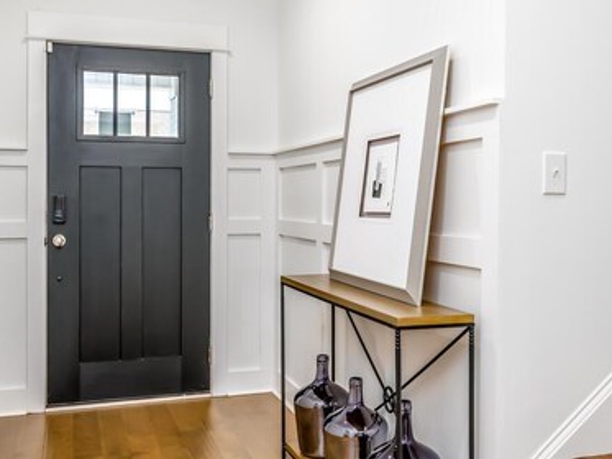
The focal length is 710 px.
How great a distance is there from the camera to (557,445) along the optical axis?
2.00 meters

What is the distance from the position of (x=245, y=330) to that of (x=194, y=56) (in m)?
1.58

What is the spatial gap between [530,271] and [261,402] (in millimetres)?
2323

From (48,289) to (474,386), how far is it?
2.53m

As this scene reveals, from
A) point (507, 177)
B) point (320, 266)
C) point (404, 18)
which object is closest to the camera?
point (507, 177)

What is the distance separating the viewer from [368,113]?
2667 mm

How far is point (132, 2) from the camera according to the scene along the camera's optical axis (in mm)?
3861

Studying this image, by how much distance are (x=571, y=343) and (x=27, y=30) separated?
3.10m

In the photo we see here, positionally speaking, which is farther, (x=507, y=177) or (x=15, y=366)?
(x=15, y=366)

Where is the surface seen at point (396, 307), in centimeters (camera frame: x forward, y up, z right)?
(211, -23, 27)

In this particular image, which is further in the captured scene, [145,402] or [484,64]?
[145,402]

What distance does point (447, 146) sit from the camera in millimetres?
2211

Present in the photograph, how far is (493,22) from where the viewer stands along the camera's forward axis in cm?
196

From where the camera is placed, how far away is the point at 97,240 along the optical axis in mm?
3837

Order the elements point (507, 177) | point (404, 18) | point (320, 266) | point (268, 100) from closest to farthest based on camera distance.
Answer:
point (507, 177), point (404, 18), point (320, 266), point (268, 100)

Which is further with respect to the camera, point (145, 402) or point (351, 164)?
point (145, 402)

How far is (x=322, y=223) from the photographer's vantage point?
134 inches

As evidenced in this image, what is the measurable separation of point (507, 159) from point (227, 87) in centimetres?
241

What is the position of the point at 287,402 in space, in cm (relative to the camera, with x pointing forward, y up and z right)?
(383, -92, -9)

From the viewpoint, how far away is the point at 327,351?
3.33m

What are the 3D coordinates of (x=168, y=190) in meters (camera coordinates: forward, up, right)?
(3.94, 0.21, -0.76)

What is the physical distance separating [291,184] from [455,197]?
1.83 metres

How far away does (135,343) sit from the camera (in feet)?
12.9
